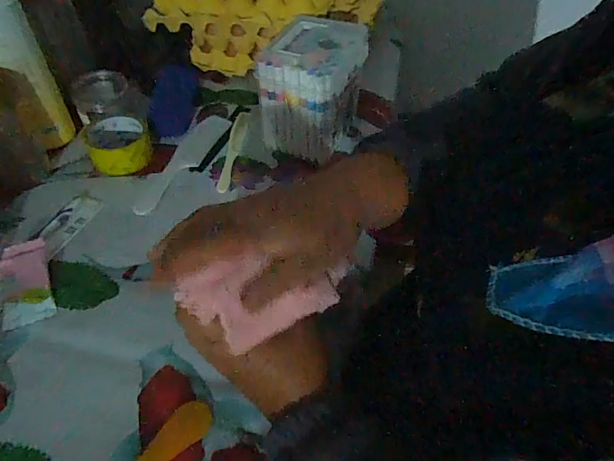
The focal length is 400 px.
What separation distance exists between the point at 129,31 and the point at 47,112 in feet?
0.74

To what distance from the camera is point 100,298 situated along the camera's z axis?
438 millimetres

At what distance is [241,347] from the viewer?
0.875ft

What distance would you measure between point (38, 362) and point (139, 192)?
245 millimetres

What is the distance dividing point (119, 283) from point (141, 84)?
15.25 inches

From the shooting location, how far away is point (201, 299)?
26.1 centimetres

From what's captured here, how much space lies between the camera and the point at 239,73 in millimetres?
758

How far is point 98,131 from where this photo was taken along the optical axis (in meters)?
0.60

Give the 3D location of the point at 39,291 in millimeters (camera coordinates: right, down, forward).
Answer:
(-300, 68, 433)

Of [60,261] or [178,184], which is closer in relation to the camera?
[60,261]

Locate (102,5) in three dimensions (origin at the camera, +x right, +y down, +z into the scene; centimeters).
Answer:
(-33.3, -36.4, 64.0)

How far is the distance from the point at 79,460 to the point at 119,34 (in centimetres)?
63.8

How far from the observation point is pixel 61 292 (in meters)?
0.44

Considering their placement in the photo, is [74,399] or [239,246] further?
[74,399]

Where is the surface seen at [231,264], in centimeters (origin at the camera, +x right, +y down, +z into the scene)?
(-5.1, 2.3, 26.4)

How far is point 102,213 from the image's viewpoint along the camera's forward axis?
521 millimetres

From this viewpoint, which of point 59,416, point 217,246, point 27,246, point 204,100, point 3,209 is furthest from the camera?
point 204,100

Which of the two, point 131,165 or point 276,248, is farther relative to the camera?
point 131,165

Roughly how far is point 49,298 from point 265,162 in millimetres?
340

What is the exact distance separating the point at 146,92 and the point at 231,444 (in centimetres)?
57.3

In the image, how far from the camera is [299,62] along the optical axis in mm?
513

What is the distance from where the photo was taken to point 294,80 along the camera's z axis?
0.51 meters

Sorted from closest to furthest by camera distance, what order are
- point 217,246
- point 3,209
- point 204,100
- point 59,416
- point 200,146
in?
point 217,246, point 59,416, point 3,209, point 200,146, point 204,100
